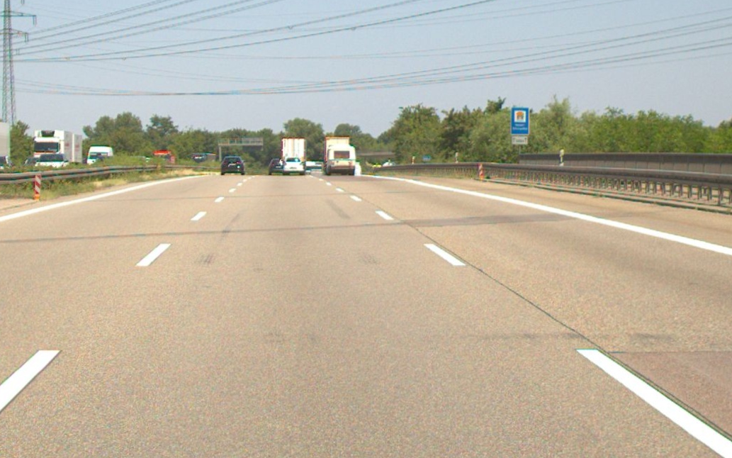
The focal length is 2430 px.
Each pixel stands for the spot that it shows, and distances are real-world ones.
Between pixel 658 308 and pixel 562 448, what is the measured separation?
9.77 m

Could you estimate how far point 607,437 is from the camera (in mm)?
12712

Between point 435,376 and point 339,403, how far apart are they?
1628 mm

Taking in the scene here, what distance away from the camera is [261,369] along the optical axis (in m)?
16.1

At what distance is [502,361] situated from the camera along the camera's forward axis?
16.9 meters

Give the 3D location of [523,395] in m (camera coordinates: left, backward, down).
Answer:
(-0.94, -14.58, 0.99)

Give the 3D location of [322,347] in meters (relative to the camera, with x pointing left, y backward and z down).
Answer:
(0.33, -18.00, 0.87)

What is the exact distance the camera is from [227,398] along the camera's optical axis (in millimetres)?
14395

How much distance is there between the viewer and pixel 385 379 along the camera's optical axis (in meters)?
15.6

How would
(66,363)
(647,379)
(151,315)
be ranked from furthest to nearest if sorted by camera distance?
(151,315) > (66,363) > (647,379)

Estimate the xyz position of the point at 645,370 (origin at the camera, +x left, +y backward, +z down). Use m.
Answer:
(-1.86, -16.23, 0.93)

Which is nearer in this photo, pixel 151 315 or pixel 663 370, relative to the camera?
pixel 663 370

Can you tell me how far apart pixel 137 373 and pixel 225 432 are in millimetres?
3212

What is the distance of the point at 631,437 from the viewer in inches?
498

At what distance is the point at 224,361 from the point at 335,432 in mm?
3862

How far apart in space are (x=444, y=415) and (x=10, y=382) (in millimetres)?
3062

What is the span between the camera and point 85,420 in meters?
13.3

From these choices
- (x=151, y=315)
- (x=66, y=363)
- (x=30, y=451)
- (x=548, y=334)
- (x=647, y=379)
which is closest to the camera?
(x=30, y=451)

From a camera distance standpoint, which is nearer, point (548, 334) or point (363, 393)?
point (363, 393)

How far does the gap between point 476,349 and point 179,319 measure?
147 inches

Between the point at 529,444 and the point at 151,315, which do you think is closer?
the point at 529,444

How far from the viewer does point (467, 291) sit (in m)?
24.4

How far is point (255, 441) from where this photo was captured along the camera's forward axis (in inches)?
488
